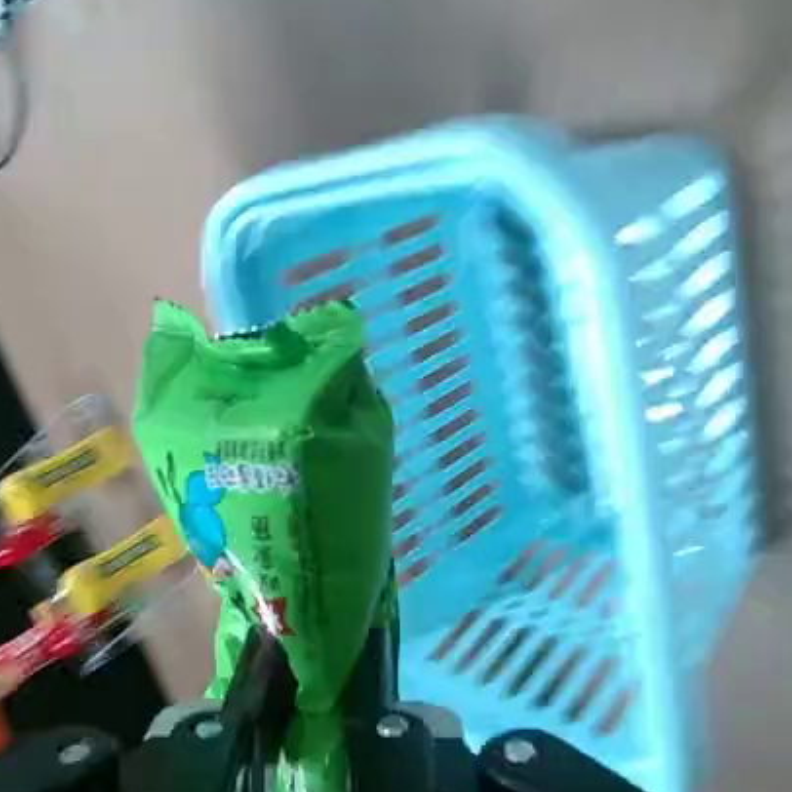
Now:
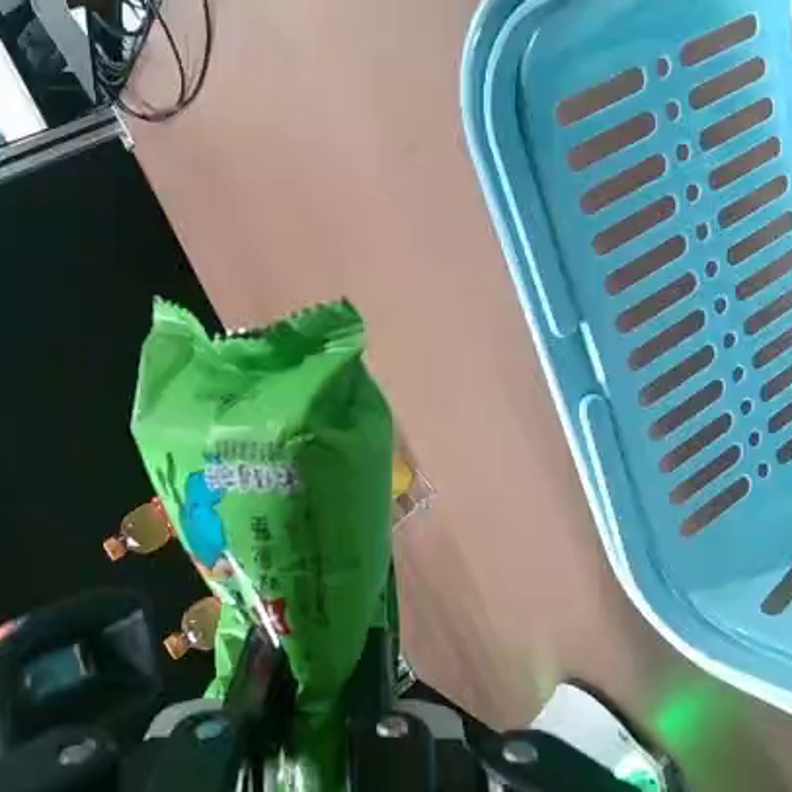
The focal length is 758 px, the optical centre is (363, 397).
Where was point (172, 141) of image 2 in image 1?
out of view
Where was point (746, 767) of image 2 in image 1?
out of view
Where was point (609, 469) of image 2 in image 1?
hidden
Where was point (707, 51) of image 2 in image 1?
[401, 237]
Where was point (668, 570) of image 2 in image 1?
hidden
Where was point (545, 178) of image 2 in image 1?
hidden
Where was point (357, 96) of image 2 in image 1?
[154, 200]
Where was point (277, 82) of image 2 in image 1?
[83, 173]
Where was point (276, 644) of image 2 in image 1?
moved
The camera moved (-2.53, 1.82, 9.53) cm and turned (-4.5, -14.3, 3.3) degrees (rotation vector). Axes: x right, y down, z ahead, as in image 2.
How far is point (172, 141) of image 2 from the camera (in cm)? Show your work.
Match in image 1: out of view, so can't triangulate
Estimated depth ≈ 109.7 cm
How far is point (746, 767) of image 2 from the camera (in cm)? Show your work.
Match in image 1: out of view, so can't triangulate
Estimated depth ≈ 70.4 cm
